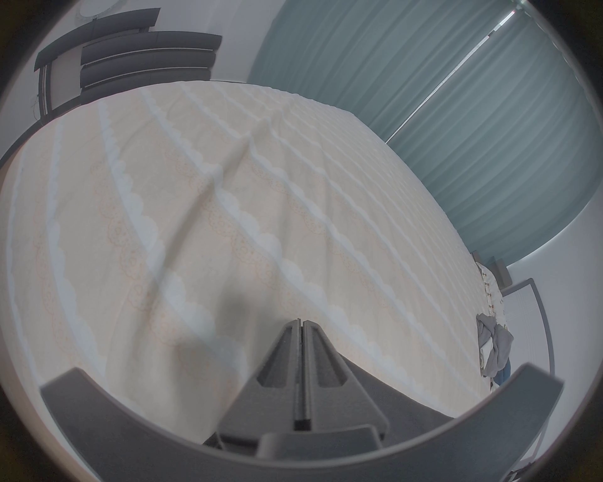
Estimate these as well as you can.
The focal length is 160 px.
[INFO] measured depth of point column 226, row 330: 91 millimeters.
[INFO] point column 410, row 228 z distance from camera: 319 millimeters.
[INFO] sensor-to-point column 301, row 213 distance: 173 millimeters.
